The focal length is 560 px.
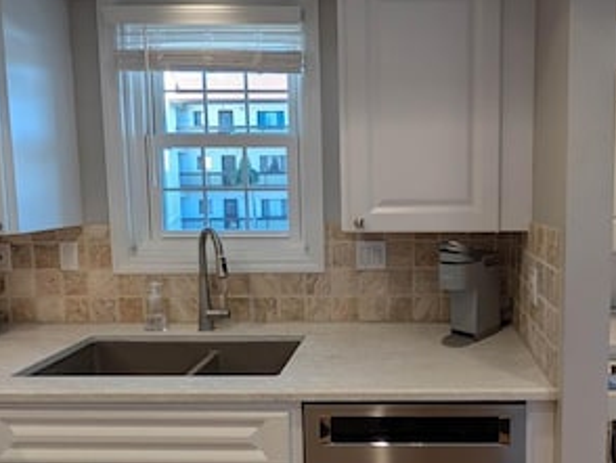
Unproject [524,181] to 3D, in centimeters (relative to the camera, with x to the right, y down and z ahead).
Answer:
(72, -17, 174)

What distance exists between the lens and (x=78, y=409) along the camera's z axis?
1.68 meters

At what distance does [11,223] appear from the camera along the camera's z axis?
2.04m

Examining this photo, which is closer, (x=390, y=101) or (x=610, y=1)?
(x=610, y=1)

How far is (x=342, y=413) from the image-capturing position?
1.54m

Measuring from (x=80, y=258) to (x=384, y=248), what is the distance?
1201 millimetres

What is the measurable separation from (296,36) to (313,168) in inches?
20.1

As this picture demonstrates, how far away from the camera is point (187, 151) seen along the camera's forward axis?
7.77 ft

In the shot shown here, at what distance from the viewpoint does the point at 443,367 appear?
5.34ft

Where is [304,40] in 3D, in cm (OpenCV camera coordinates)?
(1, -73, 219)

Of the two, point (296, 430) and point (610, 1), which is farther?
point (296, 430)

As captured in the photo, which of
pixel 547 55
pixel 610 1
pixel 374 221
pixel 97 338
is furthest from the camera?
pixel 97 338

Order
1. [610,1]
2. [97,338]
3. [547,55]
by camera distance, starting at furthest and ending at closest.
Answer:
[97,338]
[547,55]
[610,1]

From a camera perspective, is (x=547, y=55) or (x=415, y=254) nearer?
(x=547, y=55)

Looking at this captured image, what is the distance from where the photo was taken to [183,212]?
240 centimetres

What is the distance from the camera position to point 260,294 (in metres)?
2.33

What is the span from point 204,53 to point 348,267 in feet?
3.27

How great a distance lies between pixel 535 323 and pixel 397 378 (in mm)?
479

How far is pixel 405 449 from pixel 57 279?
159cm

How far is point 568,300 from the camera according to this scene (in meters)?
1.31

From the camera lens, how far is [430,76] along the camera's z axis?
5.75 ft

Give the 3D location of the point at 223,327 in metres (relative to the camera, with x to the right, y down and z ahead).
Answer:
(-0.30, 0.37, 2.26)

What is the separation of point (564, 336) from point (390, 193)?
2.43 feet
